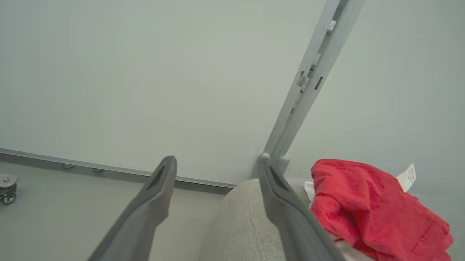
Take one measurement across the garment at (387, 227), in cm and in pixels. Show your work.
Physical span ≈ 9.1 cm
Edges: (366, 255), (413, 196)
Span in pixels = sqrt((413 - 366)^2 + (255 - 196)^2) = 75 px
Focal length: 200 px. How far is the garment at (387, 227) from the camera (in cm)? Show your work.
Distance from the camera = focal length * physical span / span in pixels = 200 * 9.1 / 75 = 24.3 cm
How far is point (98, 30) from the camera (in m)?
0.467
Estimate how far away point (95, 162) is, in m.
0.678
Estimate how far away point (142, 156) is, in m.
0.667
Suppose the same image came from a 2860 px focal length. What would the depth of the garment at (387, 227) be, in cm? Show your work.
Distance from the camera = focal length * physical span / span in pixels = 2860 * 9.1 / 75 = 347.0 cm
